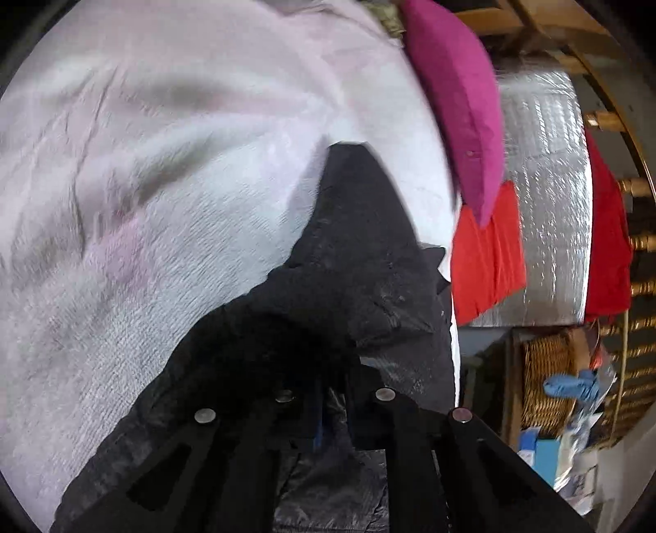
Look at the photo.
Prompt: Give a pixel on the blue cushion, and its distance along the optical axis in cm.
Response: This photo doesn't show any blue cushion.

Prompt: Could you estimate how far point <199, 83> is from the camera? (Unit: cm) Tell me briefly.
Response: Depth: 9.8 cm.

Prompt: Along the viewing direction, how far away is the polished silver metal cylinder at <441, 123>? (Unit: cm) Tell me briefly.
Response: There isn't a polished silver metal cylinder in this view.

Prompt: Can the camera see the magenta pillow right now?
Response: yes

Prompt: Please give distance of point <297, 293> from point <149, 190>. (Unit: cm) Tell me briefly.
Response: That's roughly 8.7 cm.

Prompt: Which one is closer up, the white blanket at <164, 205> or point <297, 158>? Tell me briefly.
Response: The white blanket at <164, 205> is closest.

